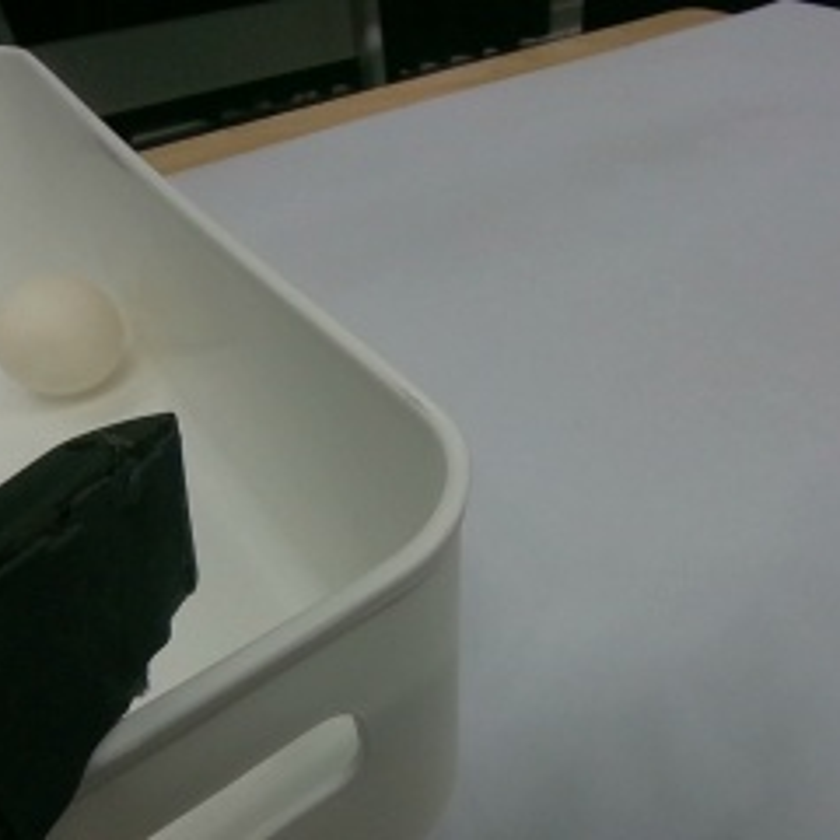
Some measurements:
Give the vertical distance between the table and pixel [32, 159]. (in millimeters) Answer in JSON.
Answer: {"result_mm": 59}
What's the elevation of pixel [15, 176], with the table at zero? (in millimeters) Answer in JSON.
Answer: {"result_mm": 53}
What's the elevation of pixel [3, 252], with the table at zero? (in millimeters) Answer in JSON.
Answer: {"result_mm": 28}
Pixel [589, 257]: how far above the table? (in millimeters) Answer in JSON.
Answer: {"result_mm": 0}
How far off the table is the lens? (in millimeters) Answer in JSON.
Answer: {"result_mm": 166}
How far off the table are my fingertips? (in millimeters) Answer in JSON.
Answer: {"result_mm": 85}
